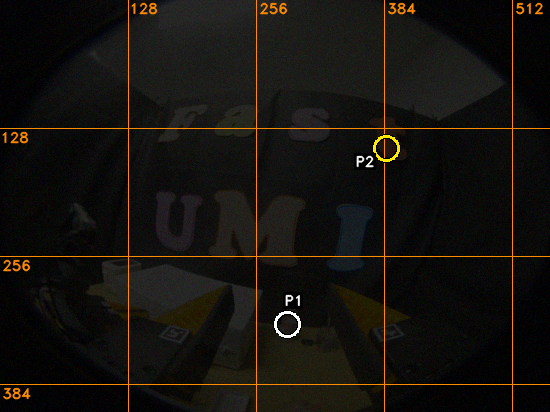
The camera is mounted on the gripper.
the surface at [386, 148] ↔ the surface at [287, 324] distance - 90.3 cm
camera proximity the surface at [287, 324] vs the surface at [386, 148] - the surface at [287, 324]
